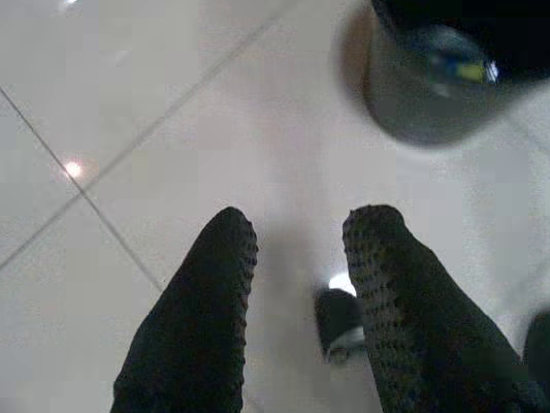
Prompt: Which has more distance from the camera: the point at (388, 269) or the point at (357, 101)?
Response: point at (357, 101)

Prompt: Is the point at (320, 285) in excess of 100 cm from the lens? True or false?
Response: false

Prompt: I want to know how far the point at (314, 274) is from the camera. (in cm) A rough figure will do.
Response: 58

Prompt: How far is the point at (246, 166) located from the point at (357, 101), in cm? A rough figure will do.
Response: 19

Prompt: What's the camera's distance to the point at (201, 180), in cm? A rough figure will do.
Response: 61

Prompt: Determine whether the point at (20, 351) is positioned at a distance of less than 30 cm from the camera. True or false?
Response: false

